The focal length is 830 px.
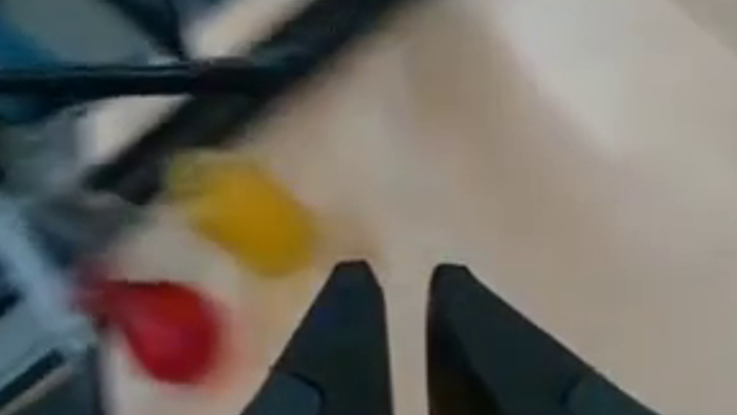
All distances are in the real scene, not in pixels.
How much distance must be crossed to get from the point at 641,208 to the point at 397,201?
165 millimetres

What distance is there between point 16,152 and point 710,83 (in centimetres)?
50.3

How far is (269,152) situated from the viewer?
26.28 inches

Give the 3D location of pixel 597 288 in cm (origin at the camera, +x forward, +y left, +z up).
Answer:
(44.3, -12.0, -4.2)

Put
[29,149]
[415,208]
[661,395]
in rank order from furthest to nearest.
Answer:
[29,149]
[415,208]
[661,395]

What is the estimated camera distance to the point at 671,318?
0.412 meters

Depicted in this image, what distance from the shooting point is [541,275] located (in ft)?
1.527

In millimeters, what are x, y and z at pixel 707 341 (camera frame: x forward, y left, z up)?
(397, -158, -62)

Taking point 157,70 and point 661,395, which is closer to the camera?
point 661,395

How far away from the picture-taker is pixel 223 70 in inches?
26.24

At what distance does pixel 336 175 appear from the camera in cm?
60.5

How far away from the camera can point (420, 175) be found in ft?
1.834

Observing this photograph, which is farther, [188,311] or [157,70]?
[157,70]

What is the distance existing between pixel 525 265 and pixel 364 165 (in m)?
0.165

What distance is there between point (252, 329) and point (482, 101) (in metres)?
0.220

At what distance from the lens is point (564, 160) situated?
0.500 metres

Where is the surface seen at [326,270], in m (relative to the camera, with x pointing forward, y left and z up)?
(0.559, 0.029, -0.042)

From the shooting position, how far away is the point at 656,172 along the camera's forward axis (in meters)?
0.461

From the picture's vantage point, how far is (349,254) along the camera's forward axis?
0.556 meters

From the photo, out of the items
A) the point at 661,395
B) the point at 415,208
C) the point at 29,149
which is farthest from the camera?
the point at 29,149

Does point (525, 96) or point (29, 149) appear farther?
point (29, 149)

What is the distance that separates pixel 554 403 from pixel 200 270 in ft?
1.906

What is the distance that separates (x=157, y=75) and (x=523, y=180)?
313 mm
